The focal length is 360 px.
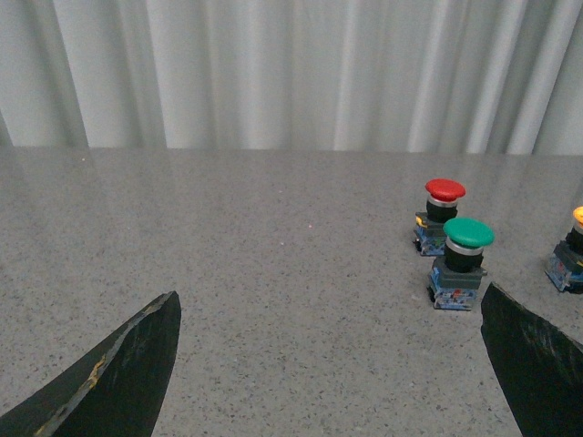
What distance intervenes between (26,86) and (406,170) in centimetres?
68.9

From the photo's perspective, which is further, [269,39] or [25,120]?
[25,120]

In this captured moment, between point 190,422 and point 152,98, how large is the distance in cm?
59.8

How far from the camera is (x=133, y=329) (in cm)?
7.8

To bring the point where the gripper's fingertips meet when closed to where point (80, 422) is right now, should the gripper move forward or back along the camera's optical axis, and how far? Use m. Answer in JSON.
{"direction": "back", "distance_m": 0.042}

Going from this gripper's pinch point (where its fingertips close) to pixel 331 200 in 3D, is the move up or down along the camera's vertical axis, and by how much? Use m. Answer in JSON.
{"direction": "up", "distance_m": 0.051}

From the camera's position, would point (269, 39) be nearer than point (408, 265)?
No

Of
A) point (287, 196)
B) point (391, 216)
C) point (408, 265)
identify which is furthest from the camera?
point (287, 196)

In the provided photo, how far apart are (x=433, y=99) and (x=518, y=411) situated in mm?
649

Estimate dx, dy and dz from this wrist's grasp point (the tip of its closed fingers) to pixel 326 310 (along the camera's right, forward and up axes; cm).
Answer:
(2.0, 21.2, -5.7)

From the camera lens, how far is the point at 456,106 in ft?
2.18

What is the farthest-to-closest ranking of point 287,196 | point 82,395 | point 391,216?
point 287,196
point 391,216
point 82,395

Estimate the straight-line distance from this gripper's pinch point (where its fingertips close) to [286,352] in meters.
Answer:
0.19

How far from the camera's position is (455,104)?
0.66 m

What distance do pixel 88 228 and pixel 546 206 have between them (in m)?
0.60

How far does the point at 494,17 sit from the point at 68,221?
0.71 meters

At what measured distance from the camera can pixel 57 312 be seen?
308 millimetres

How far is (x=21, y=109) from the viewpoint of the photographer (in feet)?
2.17

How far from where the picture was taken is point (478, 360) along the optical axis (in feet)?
0.88

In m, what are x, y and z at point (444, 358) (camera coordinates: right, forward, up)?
(0.115, 0.271, -0.101)

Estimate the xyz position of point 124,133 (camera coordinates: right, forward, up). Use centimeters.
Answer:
(-32.2, 69.8, 17.5)

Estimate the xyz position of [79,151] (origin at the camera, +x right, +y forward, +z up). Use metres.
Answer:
(-0.400, 0.683, 0.137)

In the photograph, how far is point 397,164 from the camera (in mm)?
635

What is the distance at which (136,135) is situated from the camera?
0.71 meters

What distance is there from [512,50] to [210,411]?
69.1 centimetres

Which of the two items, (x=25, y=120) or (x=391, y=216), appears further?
(x=25, y=120)

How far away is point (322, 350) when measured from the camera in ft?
0.90
